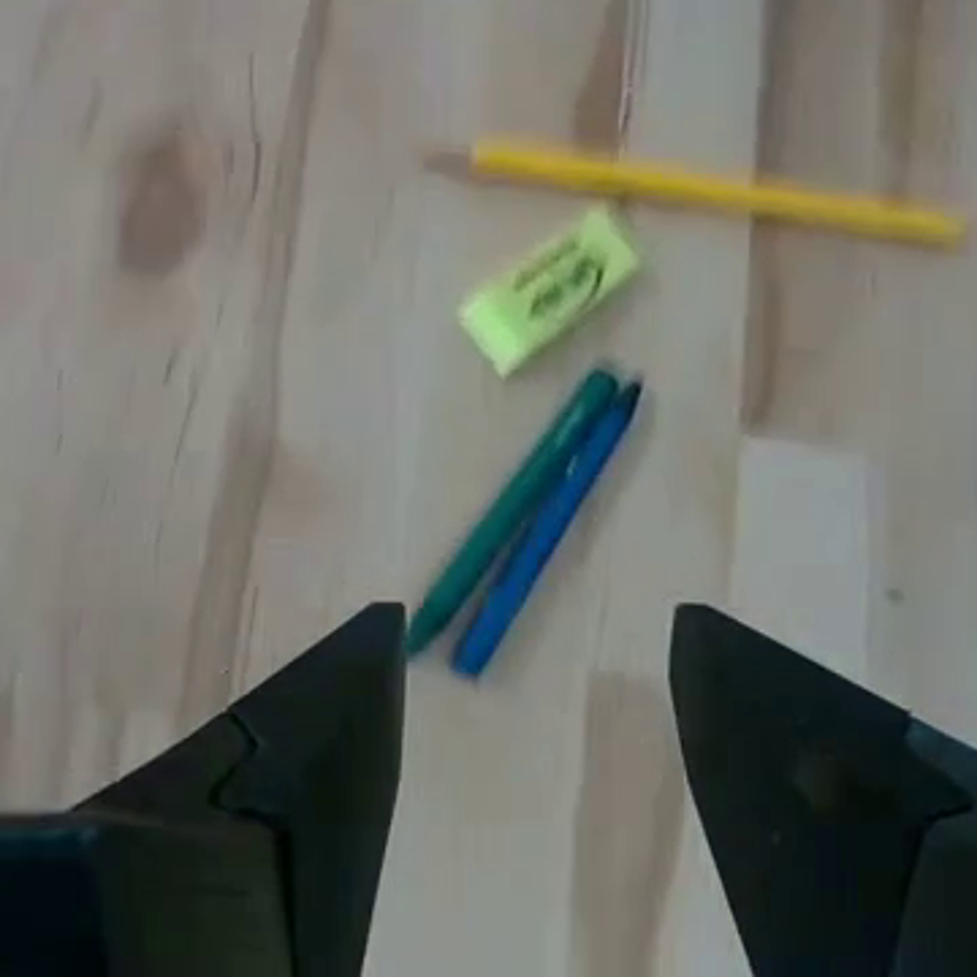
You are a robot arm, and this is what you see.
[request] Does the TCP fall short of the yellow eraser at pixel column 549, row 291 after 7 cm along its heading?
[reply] Yep
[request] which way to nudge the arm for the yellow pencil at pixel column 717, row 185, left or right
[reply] right
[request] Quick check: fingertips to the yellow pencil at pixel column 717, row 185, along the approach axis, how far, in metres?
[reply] 0.163
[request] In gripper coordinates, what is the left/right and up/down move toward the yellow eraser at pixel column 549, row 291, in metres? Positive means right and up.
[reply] [0.009, 0.028]
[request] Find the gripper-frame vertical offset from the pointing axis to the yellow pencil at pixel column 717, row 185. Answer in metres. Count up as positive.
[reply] 0.053
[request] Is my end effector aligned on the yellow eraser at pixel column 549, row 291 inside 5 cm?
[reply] Yep
